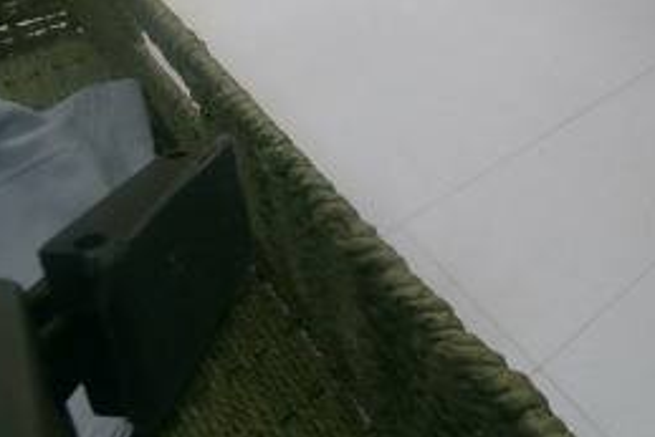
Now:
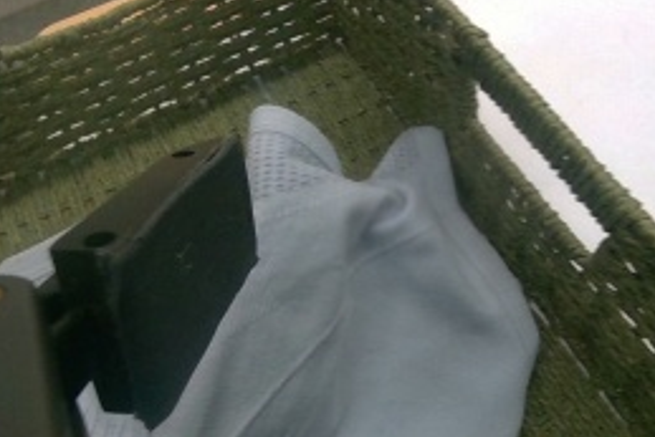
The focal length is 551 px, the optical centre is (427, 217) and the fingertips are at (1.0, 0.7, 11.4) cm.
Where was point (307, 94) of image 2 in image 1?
[30, 75]
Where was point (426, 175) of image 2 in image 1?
[116, 120]
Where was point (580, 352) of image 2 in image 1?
[283, 294]
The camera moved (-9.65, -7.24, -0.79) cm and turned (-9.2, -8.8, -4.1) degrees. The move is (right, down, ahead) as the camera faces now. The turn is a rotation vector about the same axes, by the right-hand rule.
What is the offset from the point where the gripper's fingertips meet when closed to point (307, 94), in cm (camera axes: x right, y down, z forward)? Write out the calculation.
Same point in image 1: (30, 75)
Lens distortion: small
With the camera's turn undone = (30, 75) rotated by (9.2, 8.8, 4.1) degrees = (142, -31)
Shift in x = 142 - 307 = -165 px
Pixels from centre = 142 - 427 = -285 px
Depth = (focal length * move right - pixels from centre * move ahead) / shift = (551 * (-9.65) - (-285) * (-0.79)) / (-165) = (-5317.15 - 225.15) / (-165) = -5542.3 / (-165) = 33.6 cm
Right of the camera = (x - centre x) * depth / focal length = (307 - 427) * 33.6 / 551 = -7.3 cm
Down from the camera = (y - centre y) * depth / focal length = (94 - 217) * 33.6 / 551 = -7.5 cm
From the fingertips = (right, down, depth) - fingertips = (-7.3, -7.5, 33.6) - (1.0, 0.7, 11.4) = (-8.3, -8.2, 22.2) cm
Between the fingers? no
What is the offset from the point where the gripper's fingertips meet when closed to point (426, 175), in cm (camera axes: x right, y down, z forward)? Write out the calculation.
Same point in image 1: (116, 120)
Lens distortion: small
With the camera's turn undone = (116, 120) rotated by (9.2, 8.8, 4.1) degrees = (219, 17)
Shift in x = 219 - 426 = -207 px
Pixels from centre = 219 - 427 = -208 px
Depth = (focal length * move right - pixels from centre * move ahead) / shift = (551 * (-9.65) - (-208) * (-0.79)) / (-207) = (-5317.15 - 164.32) / (-207) = -5481.47 / (-207) = 26.5 cm
Right of the camera = (x - centre x) * depth / focal length = (426 - 427) * 26.5 / 551 = 0.0 cm
Down from the camera = (y - centre y) * depth / focal length = (175 - 217) * 26.5 / 551 = -2.0 cm
From the fingertips = (right, down, depth) - fingertips = (0.0, -2.0, 26.5) - (1.0, 0.7, 11.4) = (-1.0, -2.7, 15.1) cm
Between the fingers? no
